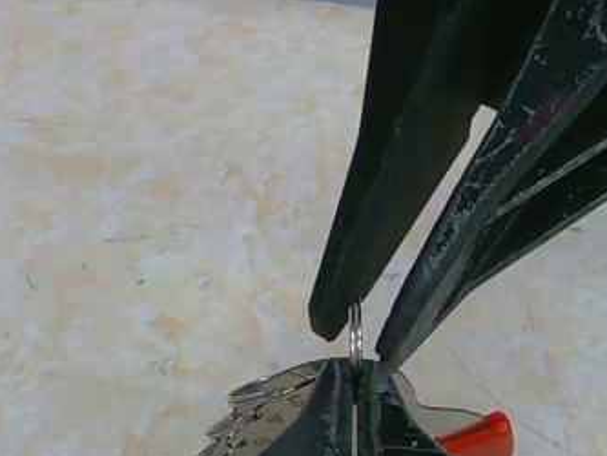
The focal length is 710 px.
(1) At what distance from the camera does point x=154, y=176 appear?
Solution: 46.0 centimeters.
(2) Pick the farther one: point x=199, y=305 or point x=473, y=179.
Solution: Point x=199, y=305.
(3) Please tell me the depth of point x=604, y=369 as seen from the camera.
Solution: 32.6 centimeters.
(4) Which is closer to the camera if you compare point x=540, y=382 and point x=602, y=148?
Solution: Point x=602, y=148.
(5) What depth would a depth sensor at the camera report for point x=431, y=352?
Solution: 33.7 centimeters.
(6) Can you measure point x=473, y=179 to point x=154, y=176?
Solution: 35.2 centimeters.
